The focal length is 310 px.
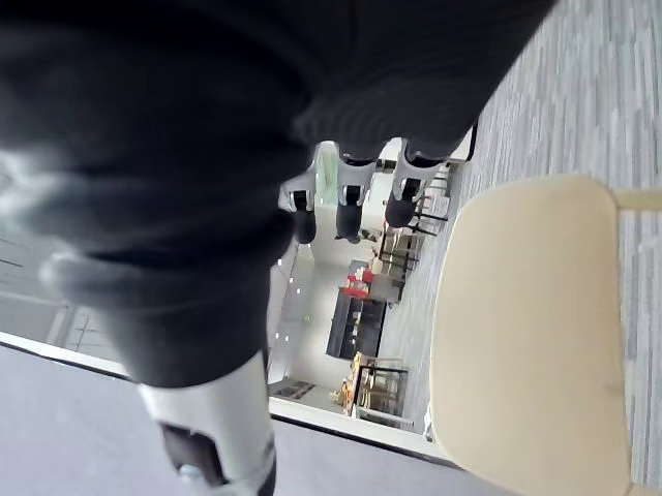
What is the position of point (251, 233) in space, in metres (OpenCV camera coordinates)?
(-0.014, -0.006, 0.061)

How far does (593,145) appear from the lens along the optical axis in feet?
3.848

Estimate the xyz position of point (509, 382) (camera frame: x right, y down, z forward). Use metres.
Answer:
(0.225, 0.146, 0.378)

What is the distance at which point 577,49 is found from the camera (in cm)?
137.8

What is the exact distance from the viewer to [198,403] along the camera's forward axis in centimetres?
6.7

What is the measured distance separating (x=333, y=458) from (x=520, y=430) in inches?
9.45

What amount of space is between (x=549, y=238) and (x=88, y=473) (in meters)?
0.732

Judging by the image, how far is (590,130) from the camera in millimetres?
1203

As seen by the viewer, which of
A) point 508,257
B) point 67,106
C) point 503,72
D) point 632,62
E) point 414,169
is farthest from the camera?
point 632,62

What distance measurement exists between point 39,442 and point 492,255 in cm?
73.5

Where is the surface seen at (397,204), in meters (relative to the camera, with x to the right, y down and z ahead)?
(0.041, -0.032, 0.170)

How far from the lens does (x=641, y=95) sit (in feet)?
3.143

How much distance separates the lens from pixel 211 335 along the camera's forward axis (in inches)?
2.45

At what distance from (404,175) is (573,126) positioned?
165.2 centimetres

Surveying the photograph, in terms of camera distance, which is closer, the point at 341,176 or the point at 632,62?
the point at 341,176

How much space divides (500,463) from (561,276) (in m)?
0.238

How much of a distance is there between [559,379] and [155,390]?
446mm

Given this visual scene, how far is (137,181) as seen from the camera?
0.046 metres

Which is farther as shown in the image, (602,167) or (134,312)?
(602,167)

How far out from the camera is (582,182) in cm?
42.0

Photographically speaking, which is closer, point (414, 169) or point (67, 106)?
point (67, 106)

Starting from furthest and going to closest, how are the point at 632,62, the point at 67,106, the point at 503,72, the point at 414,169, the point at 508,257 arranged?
the point at 632,62 > the point at 508,257 > the point at 414,169 > the point at 503,72 > the point at 67,106

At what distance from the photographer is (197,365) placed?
63 millimetres
